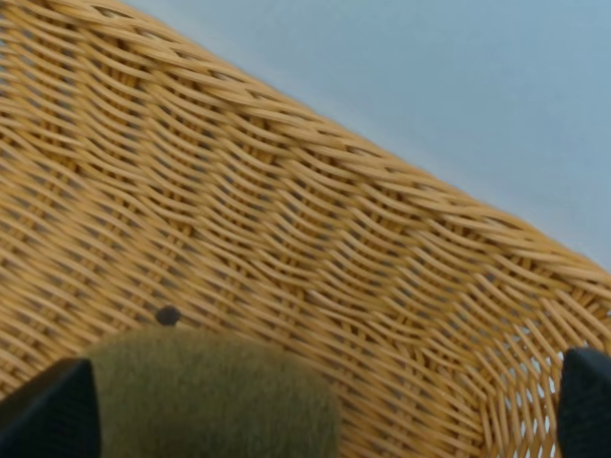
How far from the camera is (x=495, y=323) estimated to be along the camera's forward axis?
202 mm

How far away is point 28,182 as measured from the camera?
21.1 cm

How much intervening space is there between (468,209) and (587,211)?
0.07 meters

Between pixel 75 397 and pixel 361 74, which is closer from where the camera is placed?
pixel 75 397

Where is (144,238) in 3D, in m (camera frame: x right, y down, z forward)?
(-0.055, 0.003, 0.212)

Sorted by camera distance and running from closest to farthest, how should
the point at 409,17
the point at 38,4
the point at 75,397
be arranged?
1. the point at 75,397
2. the point at 38,4
3. the point at 409,17

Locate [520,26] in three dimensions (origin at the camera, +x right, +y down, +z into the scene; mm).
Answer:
(74, -70, 213)

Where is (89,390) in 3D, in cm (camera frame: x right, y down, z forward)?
(-4.0, 3.0, 11.6)

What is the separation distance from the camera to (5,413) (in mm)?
95

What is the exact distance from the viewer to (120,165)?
213 mm

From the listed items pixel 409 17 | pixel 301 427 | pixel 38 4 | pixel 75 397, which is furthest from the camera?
pixel 409 17

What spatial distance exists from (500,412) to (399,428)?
34mm

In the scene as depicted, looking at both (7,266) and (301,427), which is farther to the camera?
(7,266)

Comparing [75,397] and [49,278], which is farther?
[49,278]

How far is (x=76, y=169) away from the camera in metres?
0.22

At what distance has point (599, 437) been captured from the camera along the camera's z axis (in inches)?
4.07

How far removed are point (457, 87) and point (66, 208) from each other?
143 millimetres

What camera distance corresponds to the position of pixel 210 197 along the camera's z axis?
0.683 ft

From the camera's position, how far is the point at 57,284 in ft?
0.65

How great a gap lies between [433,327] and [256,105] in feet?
0.32

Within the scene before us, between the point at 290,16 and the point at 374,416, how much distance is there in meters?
0.14

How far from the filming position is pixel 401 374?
0.21 m
